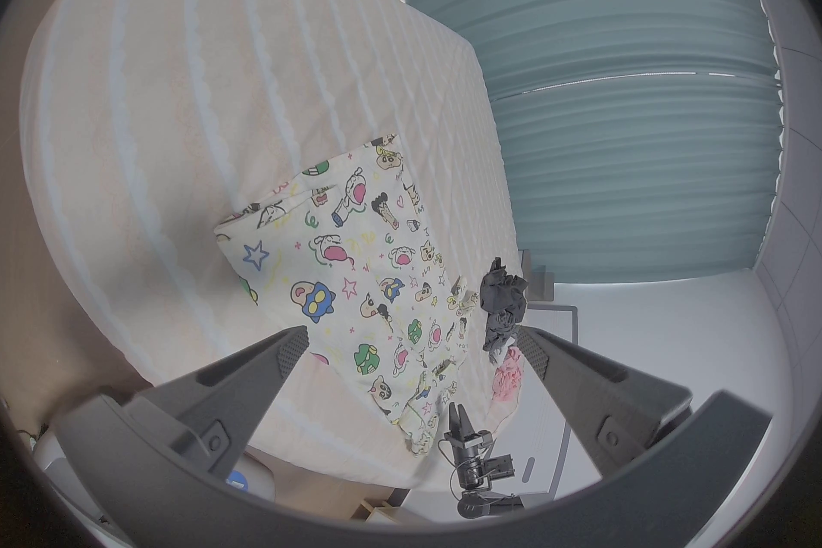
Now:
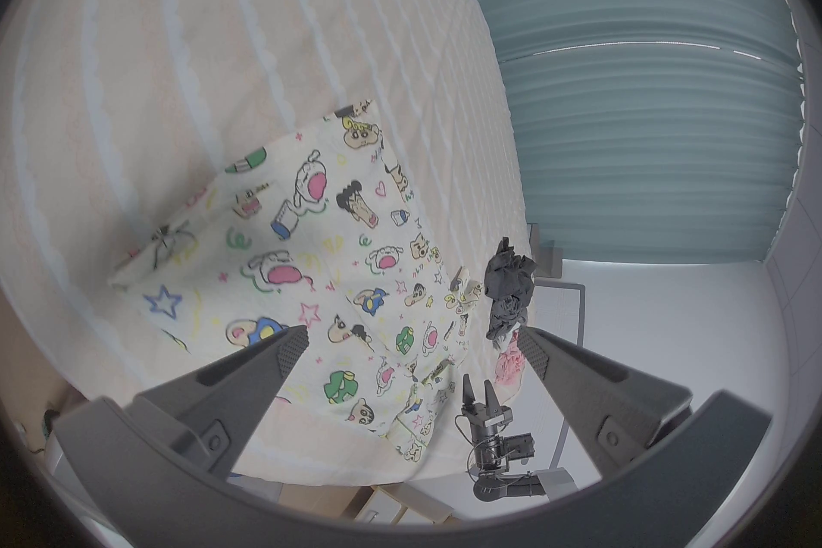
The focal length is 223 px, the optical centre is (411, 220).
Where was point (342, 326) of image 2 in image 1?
[371, 303]
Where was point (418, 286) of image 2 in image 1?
[426, 284]
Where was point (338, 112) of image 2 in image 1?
[372, 142]
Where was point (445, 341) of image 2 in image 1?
[446, 341]
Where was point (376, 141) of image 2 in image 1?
[399, 165]
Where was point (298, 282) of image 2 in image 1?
[344, 261]
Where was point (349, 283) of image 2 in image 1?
[376, 271]
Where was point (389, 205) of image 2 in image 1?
[406, 215]
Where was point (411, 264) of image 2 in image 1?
[421, 265]
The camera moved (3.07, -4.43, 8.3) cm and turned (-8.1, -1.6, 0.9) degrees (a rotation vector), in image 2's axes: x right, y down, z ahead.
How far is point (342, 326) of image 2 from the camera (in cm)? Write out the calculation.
Same point in image 1: (371, 303)
Lens distortion: too large to triangulate
Estimated depth ≈ 22.9 cm
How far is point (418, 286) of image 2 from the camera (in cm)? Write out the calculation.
Same point in image 1: (426, 284)
Lens distortion: small
Corrected for the turn = (426, 284) rotated by (8.1, 1.6, -0.9) degrees = (432, 251)
Disparity in y = 251 - 286 = -35 px
Pixels from centre = 251 - 220 = 31 px
Depth = (focal length × move down - pixels from centre × move ahead) / disparity = (223 × (-4.43) - 31 × 8.3) / (-35) = (-987.89 - 257.3) / (-35) = -1245.19 / (-35) = 35.6 cm
